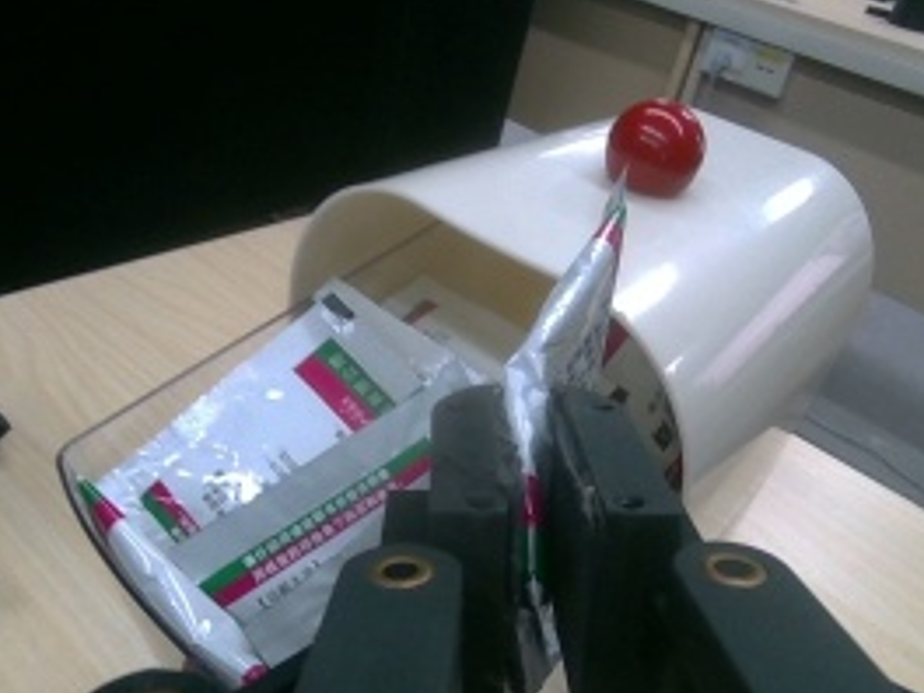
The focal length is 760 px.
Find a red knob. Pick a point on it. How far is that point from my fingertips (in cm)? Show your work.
Where the fingertips would meet: pixel (510, 439), depth ≈ 11.2 cm
Red knob: pixel (656, 145), depth ≈ 19.7 cm
Ahead = object depth - fingertip depth = 19.7 - 11.2 = 8.5 cm
Right of the fingertips ≈ 4.5 cm
Down from the fingertips ≈ -7.1 cm
Distance = √(ahead² + right² + down²) = √(8.5² + 4.5² + (-7.1)²) = 12.0 cm
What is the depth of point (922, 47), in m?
1.24
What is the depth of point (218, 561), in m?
0.15
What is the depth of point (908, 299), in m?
1.38
